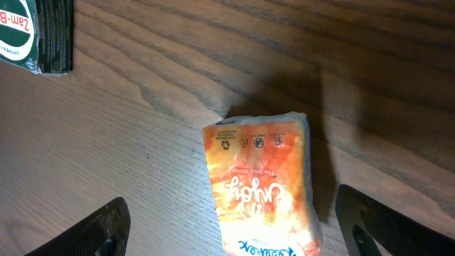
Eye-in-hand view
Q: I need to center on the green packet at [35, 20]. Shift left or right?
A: left
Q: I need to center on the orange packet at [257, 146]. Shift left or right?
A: right
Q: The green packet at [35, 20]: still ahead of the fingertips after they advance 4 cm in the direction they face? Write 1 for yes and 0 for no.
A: 1
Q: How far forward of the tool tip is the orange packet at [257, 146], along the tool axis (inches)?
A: 0.7 in
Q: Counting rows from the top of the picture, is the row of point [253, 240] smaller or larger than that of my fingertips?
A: larger
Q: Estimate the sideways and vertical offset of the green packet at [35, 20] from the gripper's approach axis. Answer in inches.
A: left 4.9 in; up 2.9 in
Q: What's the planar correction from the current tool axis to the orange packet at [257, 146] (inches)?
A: right 0.6 in; up 0.8 in
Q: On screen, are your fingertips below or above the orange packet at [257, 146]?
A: below
